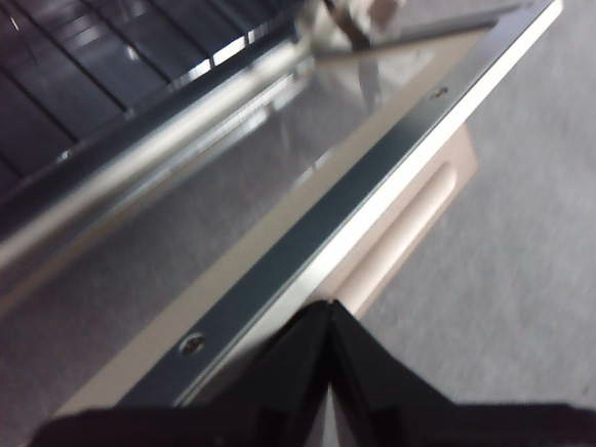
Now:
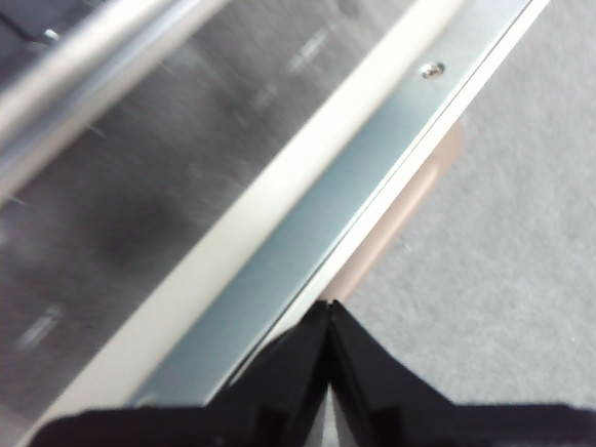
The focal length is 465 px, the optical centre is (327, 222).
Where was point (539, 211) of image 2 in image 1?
[505, 305]
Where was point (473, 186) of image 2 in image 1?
[456, 279]
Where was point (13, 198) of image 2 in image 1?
[81, 259]
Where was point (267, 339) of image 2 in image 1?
moved
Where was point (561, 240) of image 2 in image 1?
[522, 330]
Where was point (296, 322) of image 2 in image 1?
moved
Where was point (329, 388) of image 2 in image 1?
on the gripper
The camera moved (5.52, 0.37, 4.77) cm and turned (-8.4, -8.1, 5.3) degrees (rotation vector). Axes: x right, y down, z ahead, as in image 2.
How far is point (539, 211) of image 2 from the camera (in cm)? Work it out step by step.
In image 1: (505, 305)
Lens distortion: small
Corrected for the turn = (505, 305) rotated by (8.4, 8.1, -5.3) degrees = (587, 218)
Disparity in x = 587 − 539 = 48 px
Pixels from centre = 587 − 327 = 260 px
Depth = (focal length × move right − pixels from centre × move ahead) ÷ disparity = (465 × 5.52 − 260 × 4.77) ÷ 48 = (2566.8 − 1240.2) ÷ 48 = 1326.6 ÷ 48 = 27.6 cm
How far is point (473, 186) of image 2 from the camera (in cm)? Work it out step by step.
In image 1: (456, 279)
Lens distortion: small
Corrected for the turn = (456, 279) rotated by (8.4, 8.1, -5.3) degrees = (531, 196)
Disparity in x = 531 − 473 = 58 px
Pixels from centre = 531 − 327 = 204 px
Depth = (focal length × move right − pixels from centre × move ahead) ÷ disparity = (465 × 5.52 − 204 × 4.77) ÷ 58 = (2566.8 − 973.08) ÷ 58 = 1593.72 ÷ 58 = 27.5 cm
